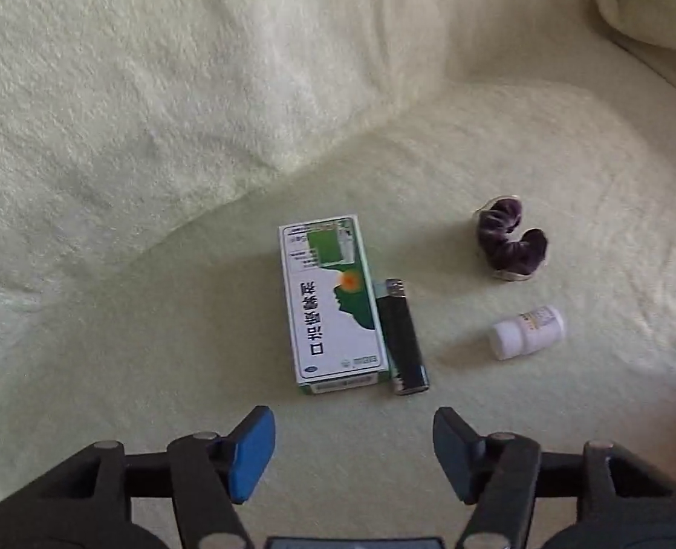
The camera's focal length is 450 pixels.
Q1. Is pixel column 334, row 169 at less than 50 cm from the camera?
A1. Yes.

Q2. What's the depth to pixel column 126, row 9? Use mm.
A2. 154 mm, roughly.

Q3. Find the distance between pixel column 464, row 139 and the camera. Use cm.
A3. Close to 37.6 cm.

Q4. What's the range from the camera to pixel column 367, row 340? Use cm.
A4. The depth is 26.6 cm.

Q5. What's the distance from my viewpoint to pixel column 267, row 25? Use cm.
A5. Roughly 21.9 cm from the viewpoint.

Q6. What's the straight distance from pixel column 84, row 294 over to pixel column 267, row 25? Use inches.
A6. Just about 9.2 in.

